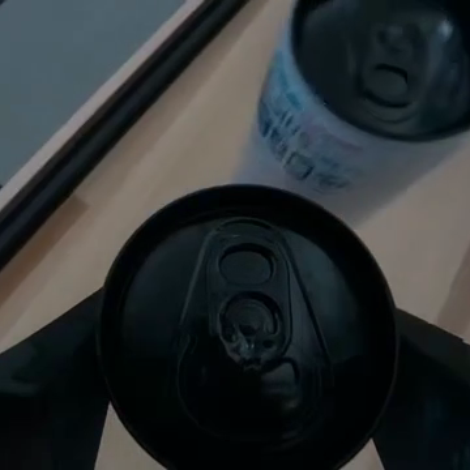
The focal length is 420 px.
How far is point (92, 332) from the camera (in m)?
0.078
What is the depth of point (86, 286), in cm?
23.3
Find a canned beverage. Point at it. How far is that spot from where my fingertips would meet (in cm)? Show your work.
Where the fingertips would meet: pixel (240, 313), depth ≈ 11.0 cm
Canned beverage: pixel (388, 78), depth ≈ 10.2 cm
Forward = object depth - fingertip depth = 10.2 - 11.0 = -0.8 cm
Right of the fingertips ≈ 3.6 cm
Down from the fingertips ≈ -5.8 cm
Distance = √(forward² + right² + down²) = √((-0.8)² + 3.6² + (-5.8)²) = 6.9 cm
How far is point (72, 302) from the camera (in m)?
0.231
